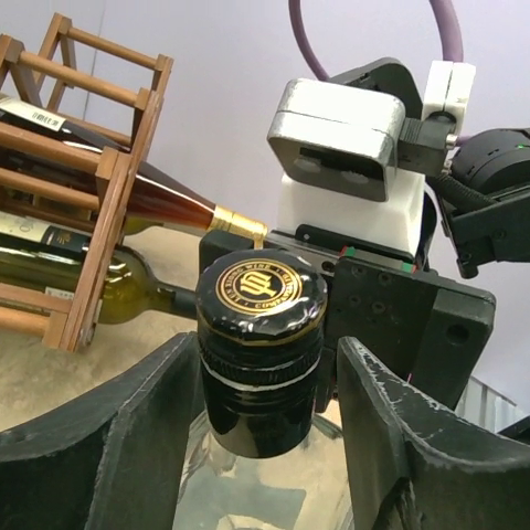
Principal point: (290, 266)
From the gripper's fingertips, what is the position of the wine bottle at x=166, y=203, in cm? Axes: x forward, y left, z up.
(32.1, 11.6, 8.7)
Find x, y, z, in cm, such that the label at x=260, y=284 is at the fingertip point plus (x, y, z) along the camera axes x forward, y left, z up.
(-4.2, 0.0, 2.1)
